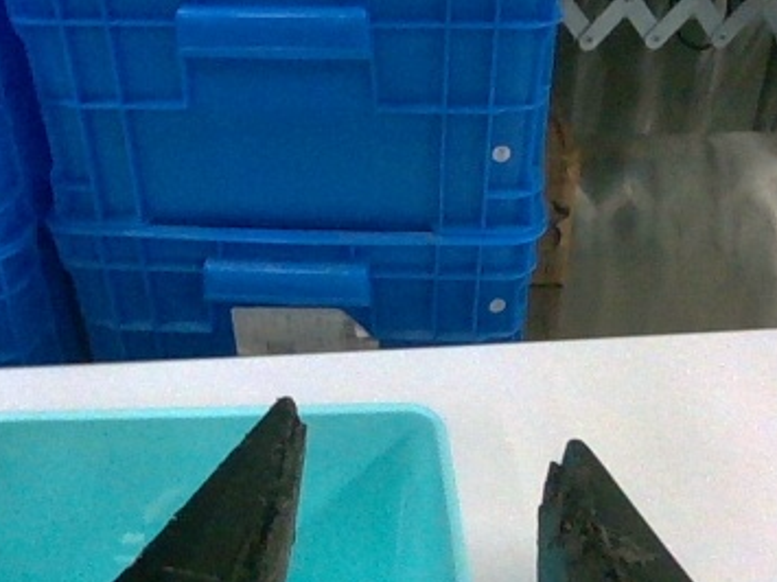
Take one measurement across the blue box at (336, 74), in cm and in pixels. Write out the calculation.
True span ≈ 29.4 cm
Edges: (43, 114), (553, 46)
Span in pixels = √((553 - 43)² + (114 - 46)²) = 515 px
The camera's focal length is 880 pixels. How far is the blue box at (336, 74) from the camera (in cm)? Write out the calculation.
Distance from the camera = focal length · true span / span in pixels = 880 · 29.4 / 515 = 50.2 cm
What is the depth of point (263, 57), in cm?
47.0
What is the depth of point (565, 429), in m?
0.461
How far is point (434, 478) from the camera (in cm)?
30.5
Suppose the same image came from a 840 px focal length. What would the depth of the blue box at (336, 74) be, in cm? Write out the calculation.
Distance from the camera = focal length · true span / span in pixels = 840 · 29.4 / 515 = 48.0 cm
